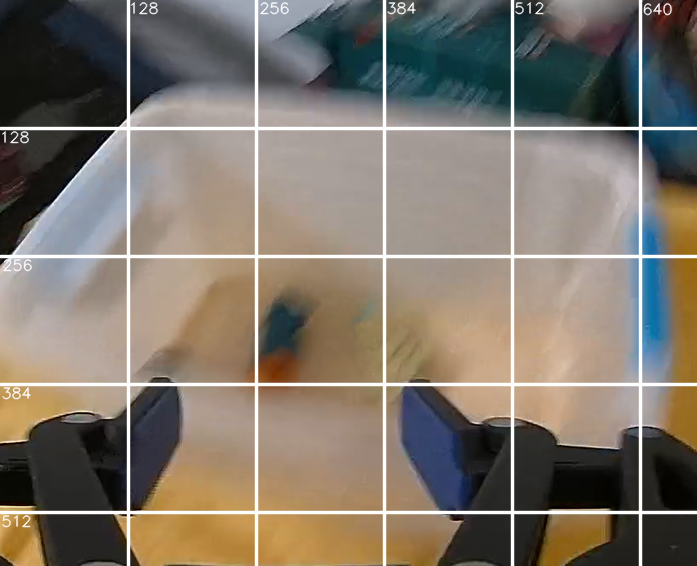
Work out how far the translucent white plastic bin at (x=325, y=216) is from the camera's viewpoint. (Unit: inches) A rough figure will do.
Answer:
14
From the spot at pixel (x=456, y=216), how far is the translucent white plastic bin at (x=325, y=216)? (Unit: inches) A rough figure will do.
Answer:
3
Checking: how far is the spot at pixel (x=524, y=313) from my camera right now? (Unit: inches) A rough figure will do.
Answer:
14
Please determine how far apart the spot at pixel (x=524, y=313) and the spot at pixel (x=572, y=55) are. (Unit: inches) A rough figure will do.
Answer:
10
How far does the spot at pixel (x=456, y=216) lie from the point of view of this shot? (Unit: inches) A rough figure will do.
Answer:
13
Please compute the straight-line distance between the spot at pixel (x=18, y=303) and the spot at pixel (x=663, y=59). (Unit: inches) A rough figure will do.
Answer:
18
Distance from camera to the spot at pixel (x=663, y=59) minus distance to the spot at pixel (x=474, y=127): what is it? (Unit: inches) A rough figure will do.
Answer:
5
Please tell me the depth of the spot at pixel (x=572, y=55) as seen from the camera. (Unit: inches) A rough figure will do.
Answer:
19
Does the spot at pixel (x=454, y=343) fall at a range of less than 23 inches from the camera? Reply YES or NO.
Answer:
YES.
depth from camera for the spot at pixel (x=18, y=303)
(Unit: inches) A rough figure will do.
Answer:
10
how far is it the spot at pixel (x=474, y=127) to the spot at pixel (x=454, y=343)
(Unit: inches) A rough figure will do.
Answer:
5
